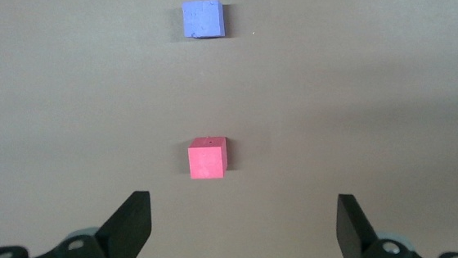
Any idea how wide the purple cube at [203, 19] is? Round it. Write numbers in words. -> seven centimetres
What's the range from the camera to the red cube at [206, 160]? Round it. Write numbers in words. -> fifty-seven centimetres
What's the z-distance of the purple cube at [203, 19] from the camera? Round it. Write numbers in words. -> fifty-three centimetres
